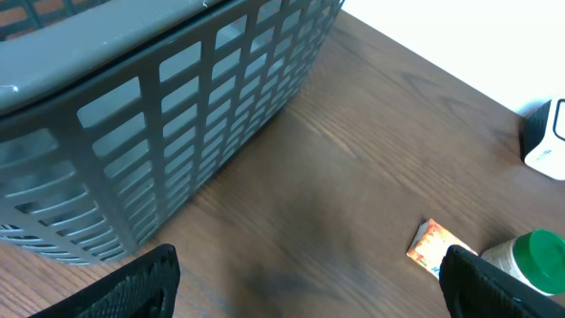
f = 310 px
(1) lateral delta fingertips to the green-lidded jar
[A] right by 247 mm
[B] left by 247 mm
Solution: A
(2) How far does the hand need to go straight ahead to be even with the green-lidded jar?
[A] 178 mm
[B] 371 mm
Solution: A
